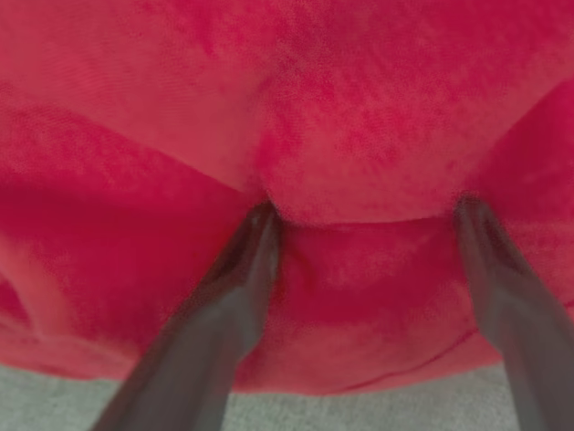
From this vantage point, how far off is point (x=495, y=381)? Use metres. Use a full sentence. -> Seen from the camera, point (x=495, y=381) lies at a depth of 0.110 metres.
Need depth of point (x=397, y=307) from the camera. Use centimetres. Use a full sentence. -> Seen from the camera, point (x=397, y=307) lies at a depth of 10.0 centimetres.
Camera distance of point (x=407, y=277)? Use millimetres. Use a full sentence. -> Point (x=407, y=277) is at a depth of 100 millimetres.
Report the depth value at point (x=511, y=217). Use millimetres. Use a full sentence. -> The distance between the lens and point (x=511, y=217) is 90 millimetres.
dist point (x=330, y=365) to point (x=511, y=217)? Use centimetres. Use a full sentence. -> Between point (x=330, y=365) and point (x=511, y=217), the distance is 5.3 centimetres.
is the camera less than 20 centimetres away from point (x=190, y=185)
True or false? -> True
